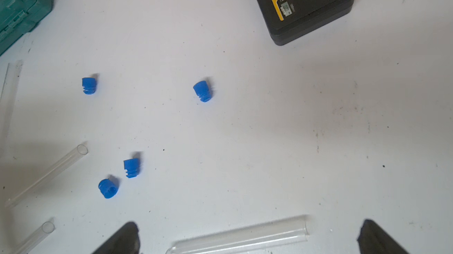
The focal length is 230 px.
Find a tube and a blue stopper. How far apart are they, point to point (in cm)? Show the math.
Tube: at (288, 231), depth ≈ 22.5 cm
Blue stopper: at (202, 89), depth ≈ 27.5 cm
Gap across the image ≈ 15.9 cm
Depth gap = 27.5 - 22.5 = 5.0 cm
Total distance = √(gap across the image² + depth gap²) = √(15.9² + 5.0²) = 16.7 cm
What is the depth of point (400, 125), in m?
0.217
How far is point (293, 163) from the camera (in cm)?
23.7
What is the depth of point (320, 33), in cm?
26.0
